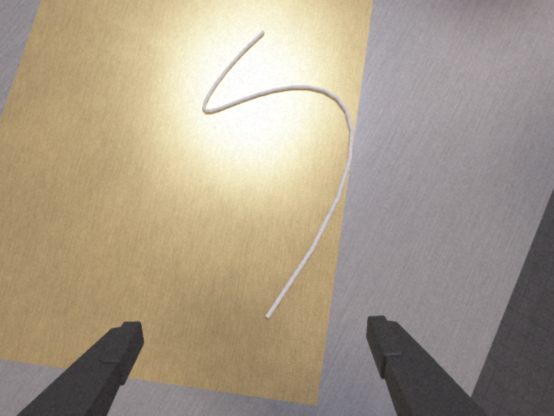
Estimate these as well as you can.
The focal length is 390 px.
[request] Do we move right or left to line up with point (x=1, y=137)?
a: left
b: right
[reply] a
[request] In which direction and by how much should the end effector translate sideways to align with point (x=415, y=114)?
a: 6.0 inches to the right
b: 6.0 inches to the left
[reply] a
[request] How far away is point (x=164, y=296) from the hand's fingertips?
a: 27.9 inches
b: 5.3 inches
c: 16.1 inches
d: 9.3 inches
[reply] d
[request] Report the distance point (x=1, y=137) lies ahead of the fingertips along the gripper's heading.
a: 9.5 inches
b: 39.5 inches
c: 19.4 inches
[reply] a
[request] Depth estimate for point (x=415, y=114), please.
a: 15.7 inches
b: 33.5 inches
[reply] a
